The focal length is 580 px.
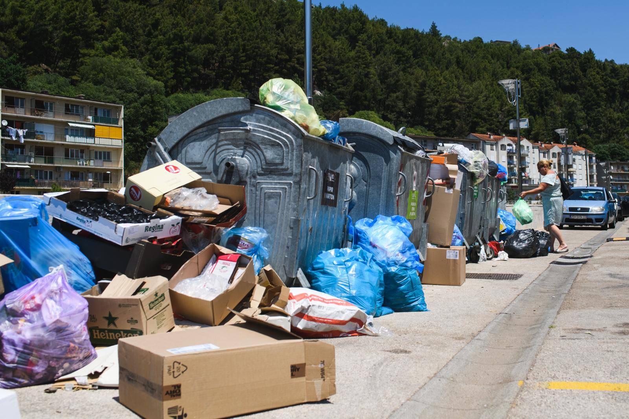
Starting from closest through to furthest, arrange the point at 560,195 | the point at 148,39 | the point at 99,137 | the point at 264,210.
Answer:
the point at 264,210
the point at 560,195
the point at 99,137
the point at 148,39

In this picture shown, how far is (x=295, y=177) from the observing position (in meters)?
5.21

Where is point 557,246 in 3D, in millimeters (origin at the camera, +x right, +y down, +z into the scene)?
(5737, 878, 13742)

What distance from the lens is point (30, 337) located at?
3.02 metres

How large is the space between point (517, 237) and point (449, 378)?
8093 millimetres

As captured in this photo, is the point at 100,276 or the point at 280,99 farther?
the point at 280,99

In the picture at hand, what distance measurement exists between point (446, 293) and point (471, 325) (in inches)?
70.0

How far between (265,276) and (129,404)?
217cm

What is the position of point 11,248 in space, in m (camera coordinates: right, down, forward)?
(-1.96, 0.25, 3.76)

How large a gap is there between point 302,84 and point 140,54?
26325 mm

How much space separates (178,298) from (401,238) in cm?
250

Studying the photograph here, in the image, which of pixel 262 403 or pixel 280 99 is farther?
pixel 280 99

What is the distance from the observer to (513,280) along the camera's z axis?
7789 mm

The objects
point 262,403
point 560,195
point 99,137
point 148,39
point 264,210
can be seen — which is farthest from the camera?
point 148,39

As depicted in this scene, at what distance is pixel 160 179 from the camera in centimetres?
510

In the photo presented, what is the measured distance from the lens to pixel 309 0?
8.36m

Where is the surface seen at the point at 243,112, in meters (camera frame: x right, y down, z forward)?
(-0.67, -0.91, 5.45)

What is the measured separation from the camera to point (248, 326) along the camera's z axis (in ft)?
10.8

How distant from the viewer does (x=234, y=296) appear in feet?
14.0

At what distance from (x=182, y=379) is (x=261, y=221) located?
283 centimetres

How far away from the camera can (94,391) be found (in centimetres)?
304

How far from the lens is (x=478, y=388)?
3.31 meters

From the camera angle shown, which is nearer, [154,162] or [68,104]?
[154,162]
